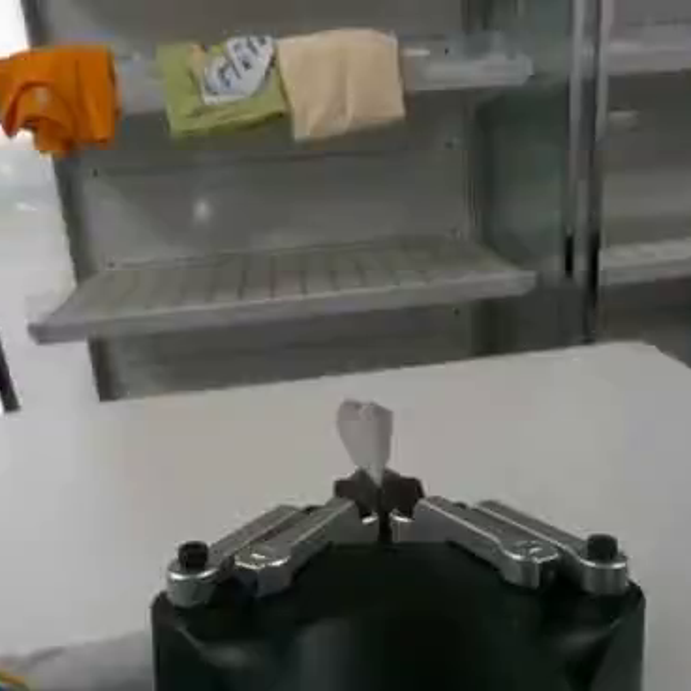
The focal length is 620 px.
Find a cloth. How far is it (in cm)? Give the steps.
Location: (340, 66)
Endpoints: (285, 91), (400, 73)
Size in pixels = sqrt((400 - 285)**2 + (91 - 73)**2) = 116 px
Physical size ~ 18.9 cm
Depth = focal length * physical size / size in pixels = 620 * 18.9 / 116 = 101.0 cm
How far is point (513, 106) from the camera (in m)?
1.191
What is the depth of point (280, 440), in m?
0.477
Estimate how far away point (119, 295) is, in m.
1.203
